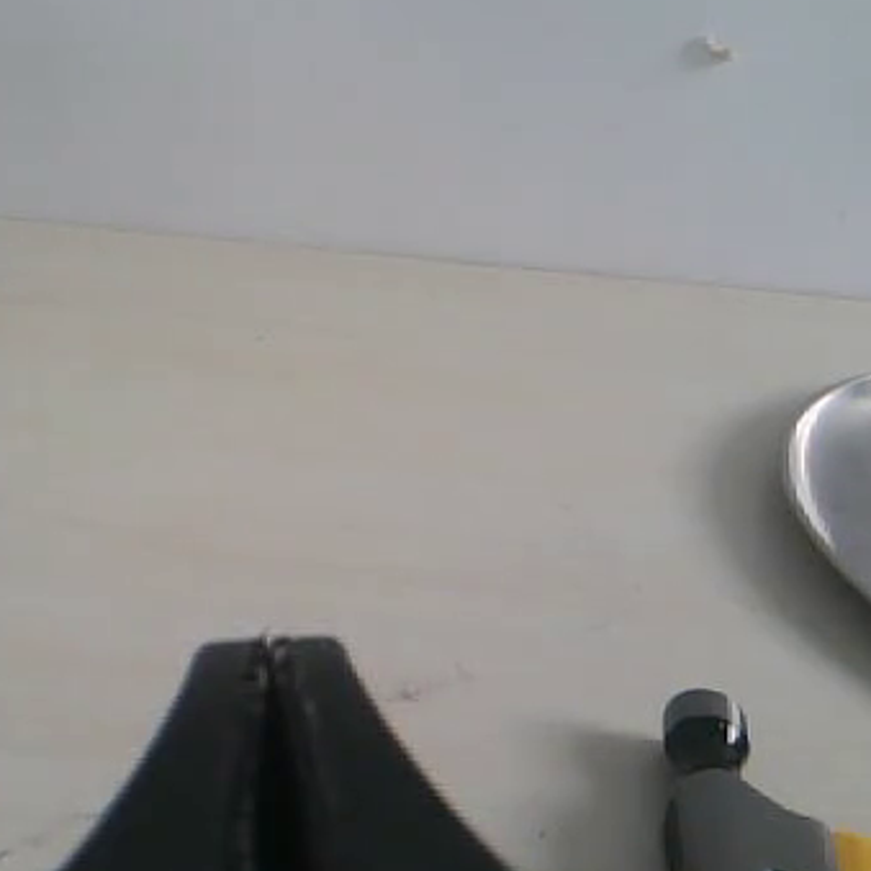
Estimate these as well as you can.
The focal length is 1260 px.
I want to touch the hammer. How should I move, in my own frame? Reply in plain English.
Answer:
In the end effector's own frame, reaching the hammer takes a move of 12.3 cm to the right, 14.6 cm down and 15.1 cm forward.
